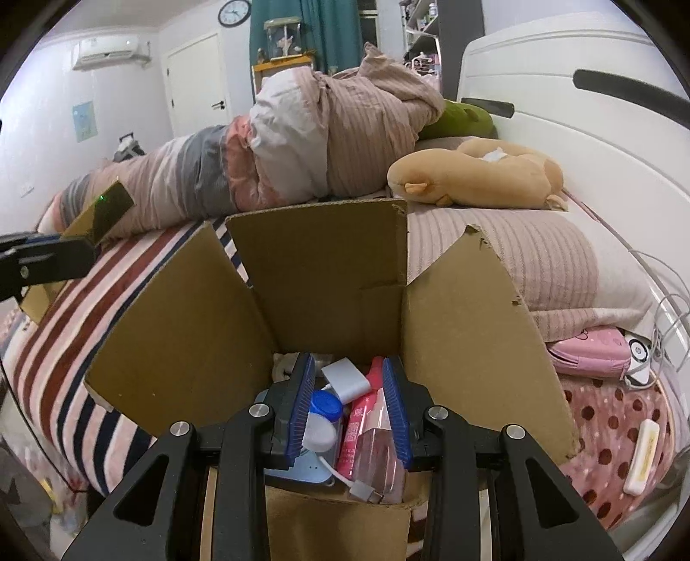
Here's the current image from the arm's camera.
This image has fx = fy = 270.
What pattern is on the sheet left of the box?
It has stripes in dark blue, reddish brown, pink and white.
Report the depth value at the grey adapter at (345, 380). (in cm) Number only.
22.0
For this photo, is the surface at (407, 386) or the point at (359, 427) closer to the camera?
surface at (407, 386)
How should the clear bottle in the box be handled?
Grip gently, keep upright
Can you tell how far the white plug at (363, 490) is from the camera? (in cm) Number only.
12.6
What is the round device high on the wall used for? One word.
Timekeeping
